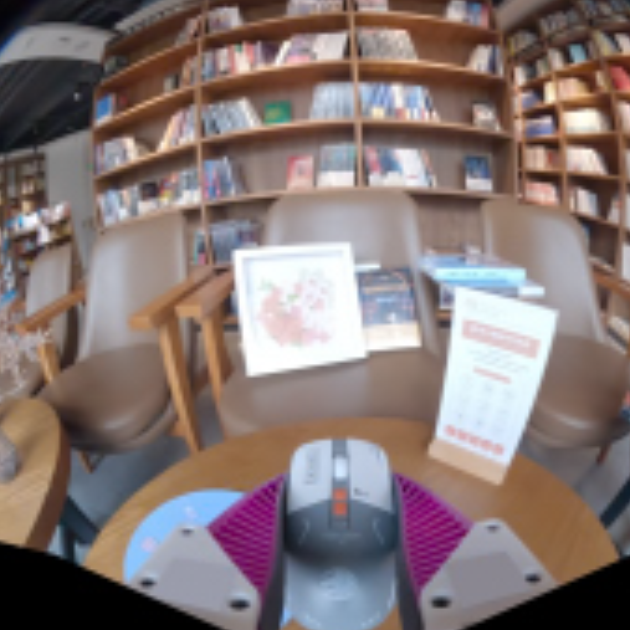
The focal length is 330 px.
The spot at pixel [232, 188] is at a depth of 1714 mm.
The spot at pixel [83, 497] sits 807 mm from the camera.
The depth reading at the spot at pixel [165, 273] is 955 mm.
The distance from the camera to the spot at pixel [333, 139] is 1764 mm.
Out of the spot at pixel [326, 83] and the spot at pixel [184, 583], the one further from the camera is the spot at pixel [326, 83].
